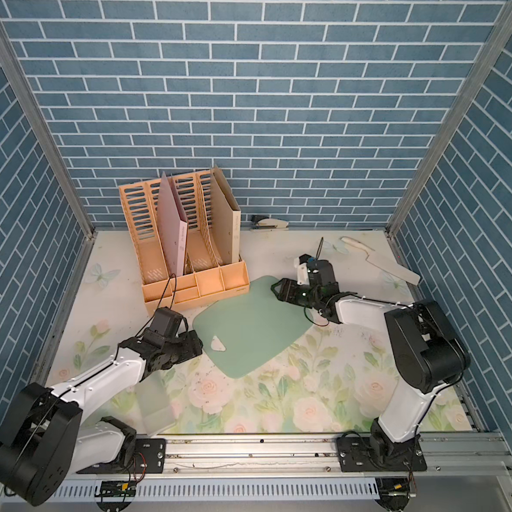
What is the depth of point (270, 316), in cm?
97.6
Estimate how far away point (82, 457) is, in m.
0.520
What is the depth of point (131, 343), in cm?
64.7
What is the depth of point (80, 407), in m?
0.449
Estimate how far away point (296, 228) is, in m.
1.262
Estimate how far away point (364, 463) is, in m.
0.741
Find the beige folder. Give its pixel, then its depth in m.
(226, 231), 0.946 m
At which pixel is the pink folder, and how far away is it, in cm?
(171, 216), 89.3 cm
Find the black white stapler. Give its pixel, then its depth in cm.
(274, 224), 124.8 cm
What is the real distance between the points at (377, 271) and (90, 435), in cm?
98.5
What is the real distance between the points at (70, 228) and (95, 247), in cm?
10.6
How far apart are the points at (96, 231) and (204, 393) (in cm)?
76.6
